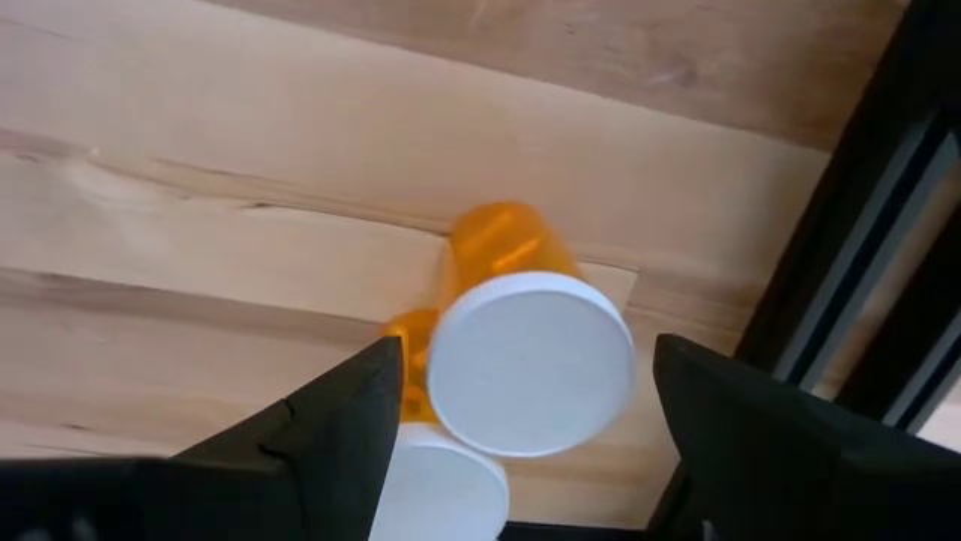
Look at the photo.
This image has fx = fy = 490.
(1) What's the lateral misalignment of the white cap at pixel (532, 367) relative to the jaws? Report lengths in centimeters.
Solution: left 0.2 centimeters
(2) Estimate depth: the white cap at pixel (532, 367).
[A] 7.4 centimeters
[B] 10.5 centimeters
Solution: [B]
